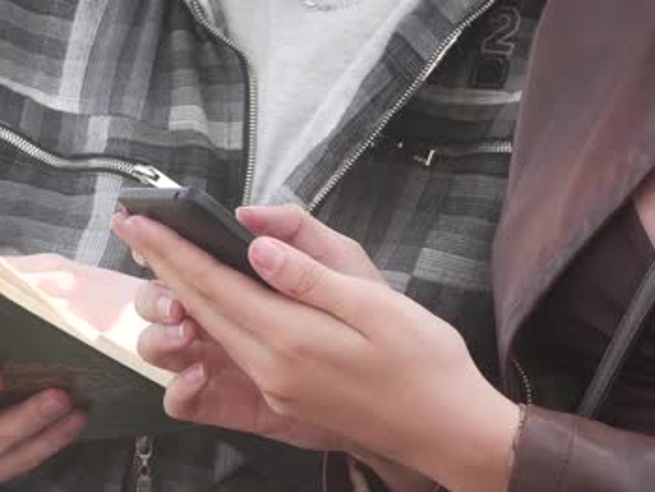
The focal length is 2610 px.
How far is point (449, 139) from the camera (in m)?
1.267
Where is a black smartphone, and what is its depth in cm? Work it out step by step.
Pixel: (196, 222)
Endpoints: (126, 188), (261, 278)
Size in the image = sqrt((261 - 126)^2 + (278 - 188)^2) = 162 px
Real size: about 6.5 cm
Depth = focal length * real size / size in the image = 2610 * 6.5 / 162 = 104.7 cm
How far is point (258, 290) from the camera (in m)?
1.059
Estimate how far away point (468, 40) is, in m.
1.268
